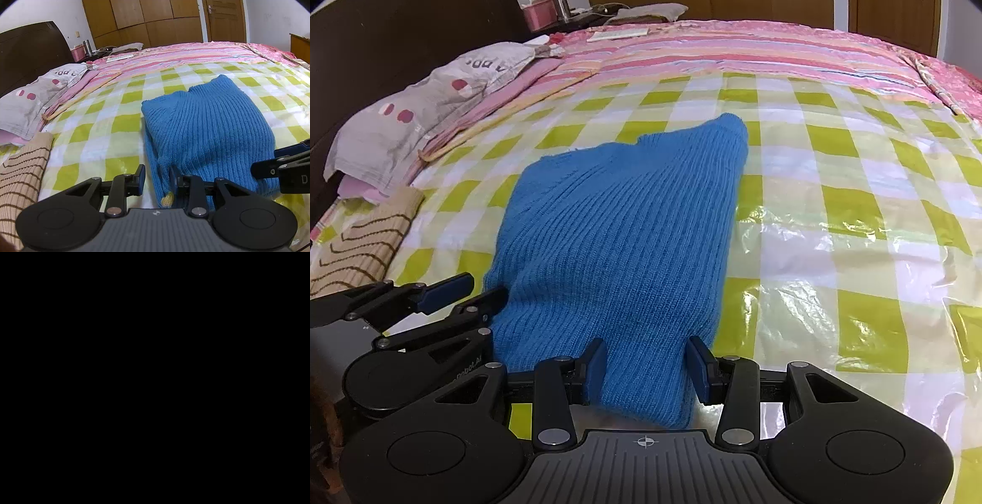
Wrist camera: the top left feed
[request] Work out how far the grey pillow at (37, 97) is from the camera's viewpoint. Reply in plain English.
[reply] The grey pillow at (37, 97) appears at a camera distance of 37.6 cm.
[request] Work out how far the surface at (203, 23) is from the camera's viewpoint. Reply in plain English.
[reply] The surface at (203, 23) appears at a camera distance of 194.8 cm.
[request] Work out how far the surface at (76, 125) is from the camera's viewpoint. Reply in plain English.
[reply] The surface at (76, 125) appears at a camera distance of 32.2 cm.
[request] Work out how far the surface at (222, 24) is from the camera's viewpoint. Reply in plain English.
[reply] The surface at (222, 24) appears at a camera distance of 196.1 cm.
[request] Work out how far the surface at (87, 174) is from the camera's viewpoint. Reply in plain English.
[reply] The surface at (87, 174) appears at a camera distance of 21.0 cm.
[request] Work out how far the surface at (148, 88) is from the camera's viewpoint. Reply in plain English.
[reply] The surface at (148, 88) appears at a camera distance of 39.2 cm.
